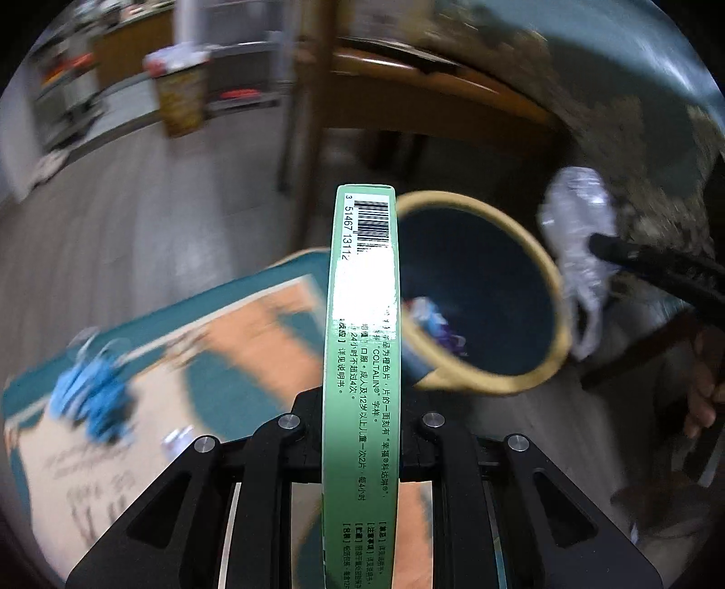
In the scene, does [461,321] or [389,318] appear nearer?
[389,318]

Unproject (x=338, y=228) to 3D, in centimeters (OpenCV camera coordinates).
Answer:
(-0.8, -2.4, 9.1)

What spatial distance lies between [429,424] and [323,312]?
0.179m

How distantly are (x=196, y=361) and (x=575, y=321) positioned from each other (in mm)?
284

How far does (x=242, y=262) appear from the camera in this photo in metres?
0.539

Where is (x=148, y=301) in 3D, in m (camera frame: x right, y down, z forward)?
(-0.441, 0.006, 0.447)

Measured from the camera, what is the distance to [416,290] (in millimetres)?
481

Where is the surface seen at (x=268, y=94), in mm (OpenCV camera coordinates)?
(-426, -911, 945)

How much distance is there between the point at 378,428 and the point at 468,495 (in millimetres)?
30

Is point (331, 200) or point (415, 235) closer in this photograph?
point (415, 235)

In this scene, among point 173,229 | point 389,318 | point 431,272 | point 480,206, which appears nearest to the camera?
point 389,318

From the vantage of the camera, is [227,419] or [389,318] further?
[227,419]

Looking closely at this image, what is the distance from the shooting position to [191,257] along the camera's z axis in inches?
20.54

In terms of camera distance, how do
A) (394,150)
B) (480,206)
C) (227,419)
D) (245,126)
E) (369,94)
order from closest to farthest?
(227,419)
(369,94)
(480,206)
(394,150)
(245,126)

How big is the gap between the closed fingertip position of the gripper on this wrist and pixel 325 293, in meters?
0.135

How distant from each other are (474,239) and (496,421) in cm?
34.3

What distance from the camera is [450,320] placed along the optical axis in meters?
0.497

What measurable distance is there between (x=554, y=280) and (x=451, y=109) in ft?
0.811

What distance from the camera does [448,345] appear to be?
1.495 feet

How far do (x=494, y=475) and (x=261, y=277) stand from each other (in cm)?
24.3

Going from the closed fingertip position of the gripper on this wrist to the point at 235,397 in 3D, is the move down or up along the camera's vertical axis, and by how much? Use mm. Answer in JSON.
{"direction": "down", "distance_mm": 44}

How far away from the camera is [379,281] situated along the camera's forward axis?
0.272ft

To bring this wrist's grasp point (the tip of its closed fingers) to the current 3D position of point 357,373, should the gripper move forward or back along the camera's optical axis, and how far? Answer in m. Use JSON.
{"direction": "back", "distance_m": 0.057}

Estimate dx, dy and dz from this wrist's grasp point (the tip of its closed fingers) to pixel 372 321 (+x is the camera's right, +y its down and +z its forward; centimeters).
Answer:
(0.3, -2.8, -5.2)

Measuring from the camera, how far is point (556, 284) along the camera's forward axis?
0.295 metres

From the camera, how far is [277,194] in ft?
2.181

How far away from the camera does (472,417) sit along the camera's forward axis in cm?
45.2
